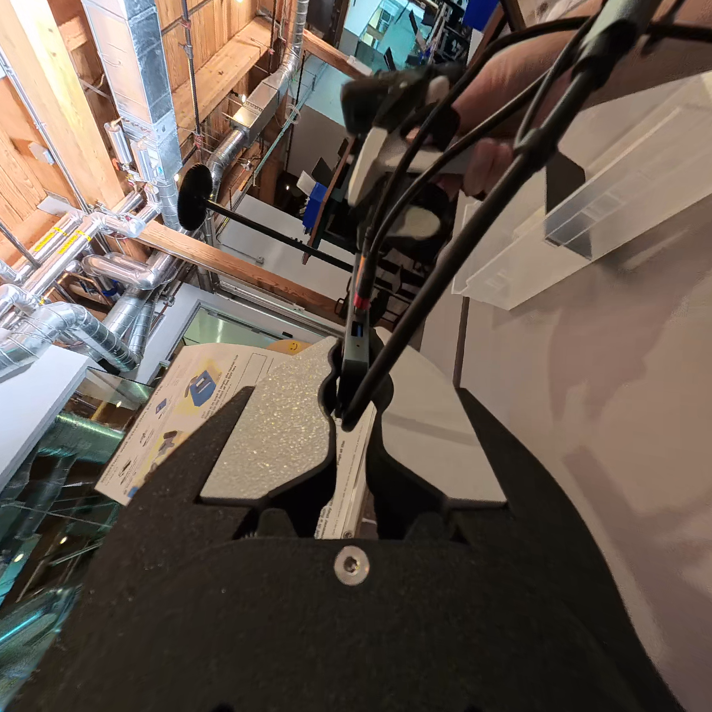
In this image, the depth of the spot at pixel (604, 320) is roughly 0.3 metres.
The range from the camera to the spot at pixel (546, 9) is 0.7 metres.
Between the spot at pixel (76, 155) and the spot at pixel (297, 373), the one that comes first in depth is the spot at pixel (297, 373).
In camera coordinates, the spot at pixel (26, 307) has a depth of 2.1 metres.
Of the spot at pixel (46, 407) and the spot at pixel (235, 141), the one farther from the camera is the spot at pixel (235, 141).
